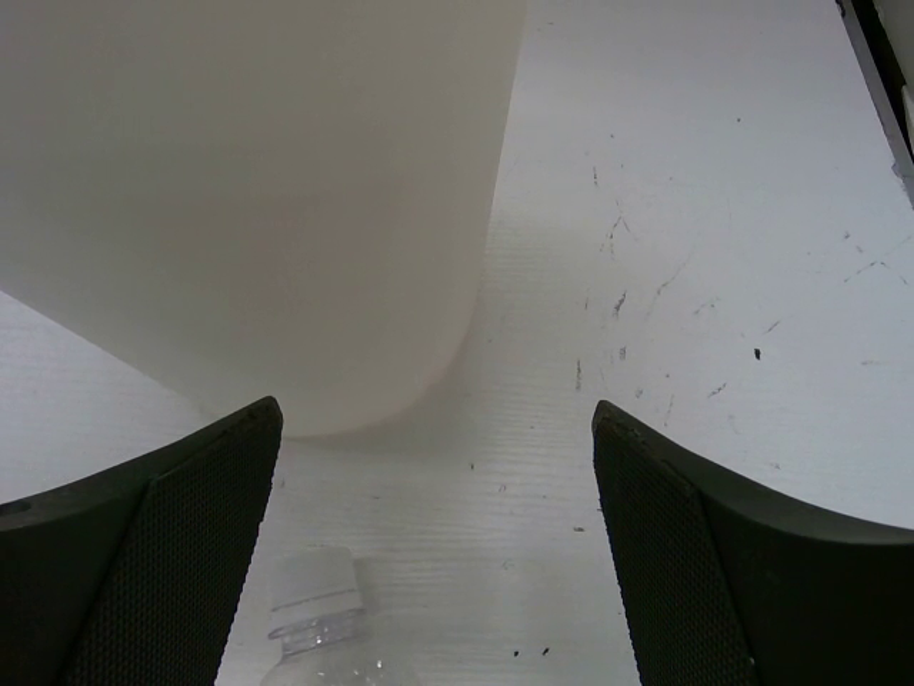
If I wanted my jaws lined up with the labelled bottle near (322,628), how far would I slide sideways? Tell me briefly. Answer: Probably 0.047m left.
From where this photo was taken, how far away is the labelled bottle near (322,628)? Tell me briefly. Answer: 0.217m or so.
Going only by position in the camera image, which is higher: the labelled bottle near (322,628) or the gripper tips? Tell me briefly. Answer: In the camera image, the gripper tips appear higher than the labelled bottle near (322,628).
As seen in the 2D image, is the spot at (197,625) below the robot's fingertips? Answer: Yes.
